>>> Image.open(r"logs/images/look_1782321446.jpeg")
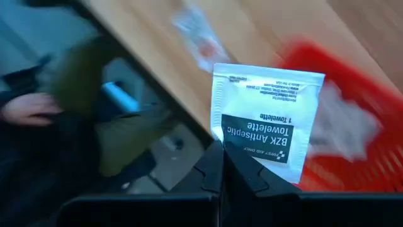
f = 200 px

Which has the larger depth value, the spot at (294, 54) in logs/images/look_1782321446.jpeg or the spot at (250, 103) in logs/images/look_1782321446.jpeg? the spot at (294, 54) in logs/images/look_1782321446.jpeg
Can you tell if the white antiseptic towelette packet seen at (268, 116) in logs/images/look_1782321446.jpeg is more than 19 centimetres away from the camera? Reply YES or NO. NO
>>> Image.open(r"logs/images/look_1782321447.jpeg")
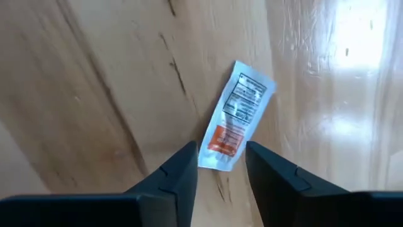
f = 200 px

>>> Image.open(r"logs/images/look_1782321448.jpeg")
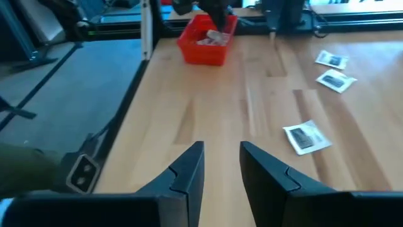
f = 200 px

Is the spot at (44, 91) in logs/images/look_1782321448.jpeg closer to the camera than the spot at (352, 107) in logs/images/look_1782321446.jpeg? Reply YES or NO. NO
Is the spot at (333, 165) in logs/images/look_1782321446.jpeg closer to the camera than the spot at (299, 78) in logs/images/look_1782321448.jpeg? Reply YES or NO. YES
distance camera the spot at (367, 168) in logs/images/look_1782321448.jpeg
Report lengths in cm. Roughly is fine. 28 centimetres
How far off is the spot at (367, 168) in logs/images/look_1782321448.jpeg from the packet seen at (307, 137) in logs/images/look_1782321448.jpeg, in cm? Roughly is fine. 9 centimetres
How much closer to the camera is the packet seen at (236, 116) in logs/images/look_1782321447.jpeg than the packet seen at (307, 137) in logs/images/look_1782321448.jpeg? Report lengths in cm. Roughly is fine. 20 centimetres
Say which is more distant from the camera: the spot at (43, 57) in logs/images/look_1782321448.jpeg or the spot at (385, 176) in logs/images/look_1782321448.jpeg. the spot at (43, 57) in logs/images/look_1782321448.jpeg
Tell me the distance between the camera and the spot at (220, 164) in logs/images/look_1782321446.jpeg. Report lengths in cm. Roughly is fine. 8 centimetres
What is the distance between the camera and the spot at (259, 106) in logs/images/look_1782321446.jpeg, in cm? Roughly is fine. 10 centimetres
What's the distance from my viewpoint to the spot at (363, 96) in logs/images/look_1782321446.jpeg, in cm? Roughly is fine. 18 centimetres
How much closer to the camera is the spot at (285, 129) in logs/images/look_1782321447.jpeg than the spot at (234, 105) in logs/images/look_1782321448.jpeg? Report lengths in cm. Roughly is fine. 24 centimetres
